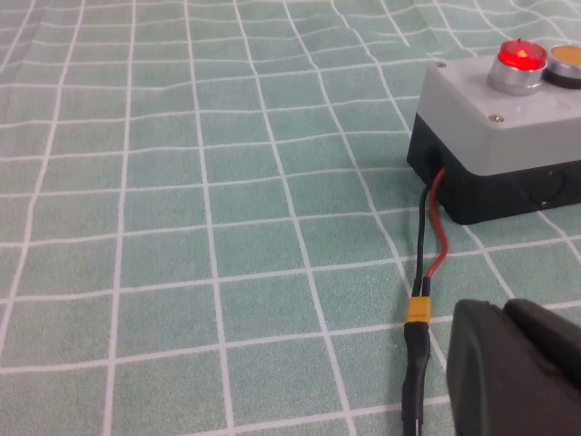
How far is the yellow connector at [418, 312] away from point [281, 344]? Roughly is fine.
Going straight from the yellow connector at [418, 312] to point [281, 344] covers 6 centimeters.

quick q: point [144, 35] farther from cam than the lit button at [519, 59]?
Yep

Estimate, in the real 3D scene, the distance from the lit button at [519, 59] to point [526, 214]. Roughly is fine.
The distance from the lit button at [519, 59] to point [526, 214] is 9 centimeters.

